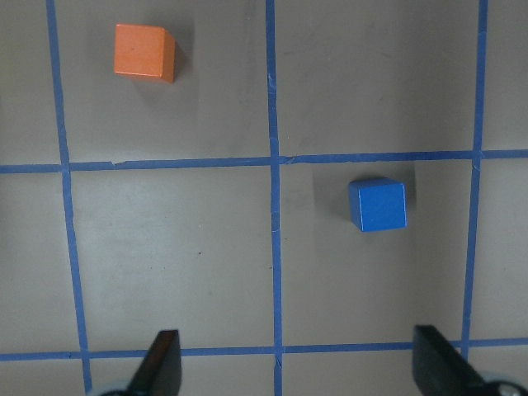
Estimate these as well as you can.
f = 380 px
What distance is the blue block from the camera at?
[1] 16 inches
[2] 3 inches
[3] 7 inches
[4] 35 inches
1

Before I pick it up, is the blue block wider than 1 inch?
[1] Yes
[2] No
1

